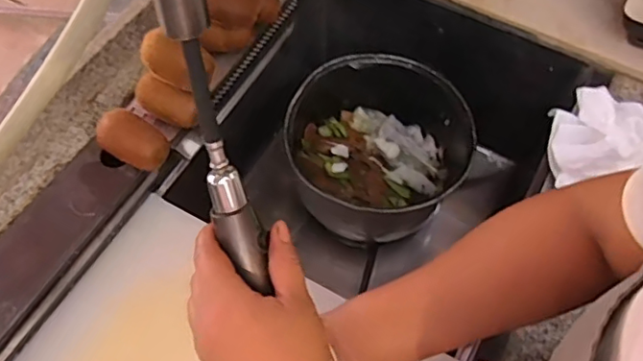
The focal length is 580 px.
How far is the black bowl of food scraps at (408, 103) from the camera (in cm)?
78.3
